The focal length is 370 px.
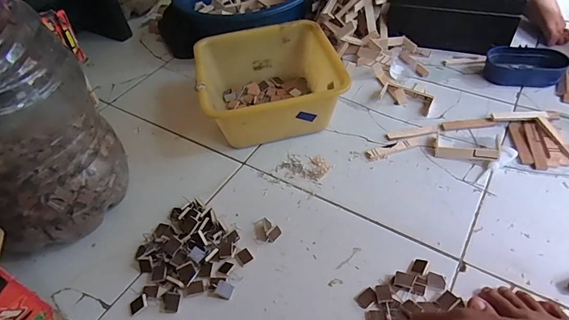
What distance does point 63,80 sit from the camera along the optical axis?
479mm

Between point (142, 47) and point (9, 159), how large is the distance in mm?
663

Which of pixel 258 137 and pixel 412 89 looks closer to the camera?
pixel 258 137

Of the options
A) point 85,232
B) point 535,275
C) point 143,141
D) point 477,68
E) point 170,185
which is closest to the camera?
point 535,275

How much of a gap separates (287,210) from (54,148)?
1.142 feet

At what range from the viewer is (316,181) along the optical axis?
2.169ft

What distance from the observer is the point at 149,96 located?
0.873 meters

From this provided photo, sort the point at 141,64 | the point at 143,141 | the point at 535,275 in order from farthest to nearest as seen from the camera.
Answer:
1. the point at 141,64
2. the point at 143,141
3. the point at 535,275

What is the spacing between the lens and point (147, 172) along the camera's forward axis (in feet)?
2.303

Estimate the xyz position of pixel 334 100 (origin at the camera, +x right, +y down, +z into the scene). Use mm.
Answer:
(89, -105, 660)

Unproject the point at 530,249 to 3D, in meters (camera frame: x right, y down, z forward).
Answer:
(0.361, 0.131, 0.548)

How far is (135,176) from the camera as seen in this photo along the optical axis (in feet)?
2.276

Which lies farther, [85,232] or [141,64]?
[141,64]

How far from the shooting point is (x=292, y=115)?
67.5 centimetres

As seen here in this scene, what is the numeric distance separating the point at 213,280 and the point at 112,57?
735mm

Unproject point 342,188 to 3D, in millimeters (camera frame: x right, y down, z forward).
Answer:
(99, 50, 644)

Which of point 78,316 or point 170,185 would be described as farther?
point 170,185

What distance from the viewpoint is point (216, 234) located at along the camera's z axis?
58.0cm

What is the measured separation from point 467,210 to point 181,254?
45.5 centimetres

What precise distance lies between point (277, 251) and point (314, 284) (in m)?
0.075

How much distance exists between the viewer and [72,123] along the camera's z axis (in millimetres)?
506

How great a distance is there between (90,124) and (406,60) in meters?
0.680

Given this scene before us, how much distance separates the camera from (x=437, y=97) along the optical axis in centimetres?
78.2
